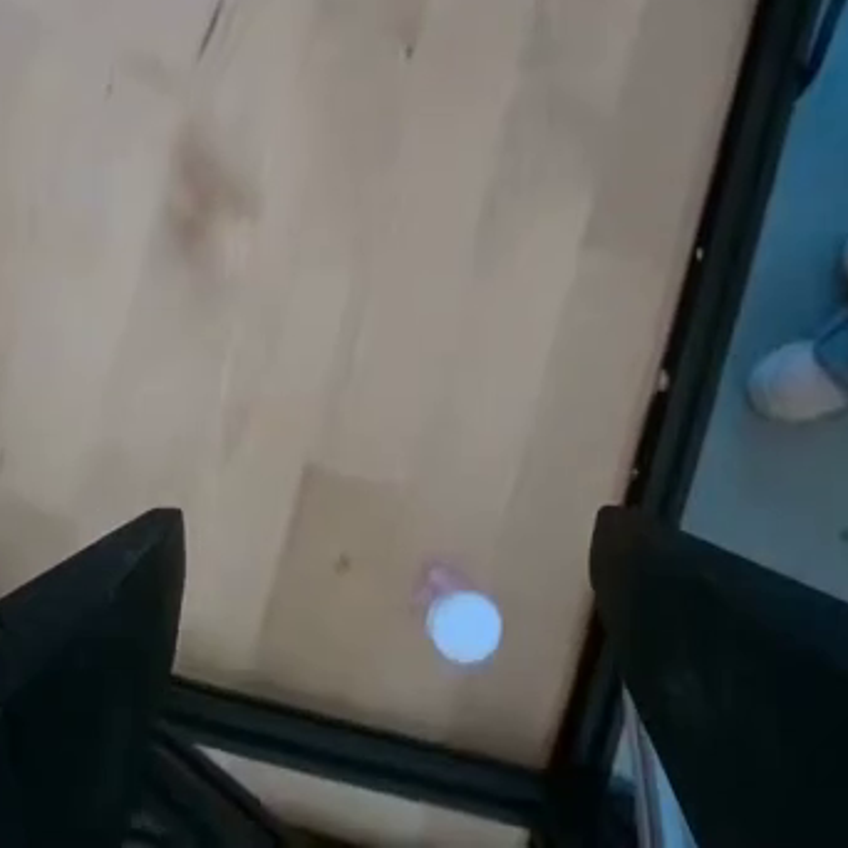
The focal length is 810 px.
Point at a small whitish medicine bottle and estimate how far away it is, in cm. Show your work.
Pixel: (462, 613)
Edge pixels: (436, 645), (476, 591)
Size in the image = √((476 - 436)² + (645 - 591)²) = 67 px
Real size ≈ 2.6 cm
Depth = focal length · real size / size in the image = 810 · 2.6 / 67 = 31.4 cm
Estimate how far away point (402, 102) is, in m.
0.363
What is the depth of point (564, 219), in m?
0.367
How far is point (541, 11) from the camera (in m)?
0.363
